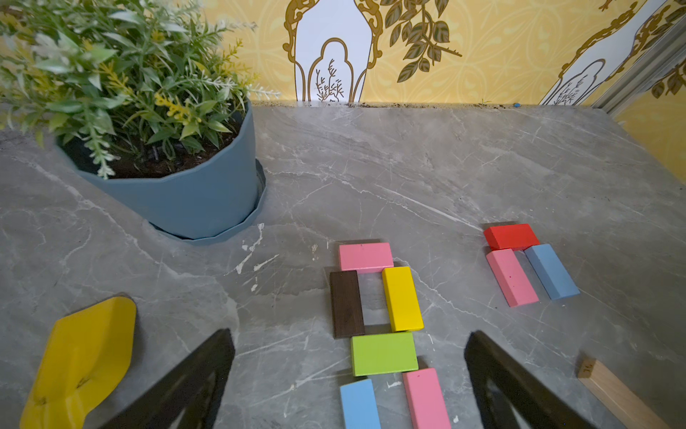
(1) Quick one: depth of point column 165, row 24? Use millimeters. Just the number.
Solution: 138
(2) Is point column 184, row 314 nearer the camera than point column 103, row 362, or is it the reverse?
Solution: point column 103, row 362
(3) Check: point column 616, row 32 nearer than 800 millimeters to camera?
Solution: yes
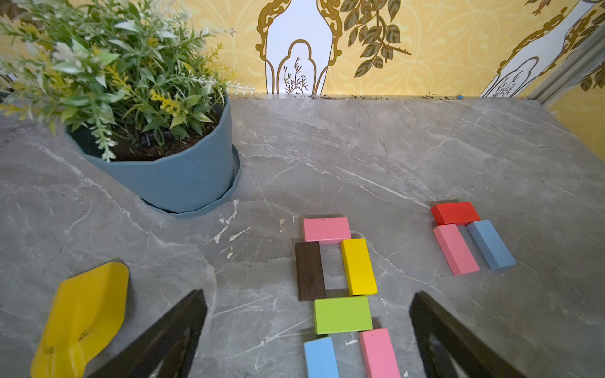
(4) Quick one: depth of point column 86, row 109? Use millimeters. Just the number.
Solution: 138
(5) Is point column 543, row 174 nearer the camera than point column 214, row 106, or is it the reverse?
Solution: point column 214, row 106
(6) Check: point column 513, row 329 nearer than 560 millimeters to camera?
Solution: yes
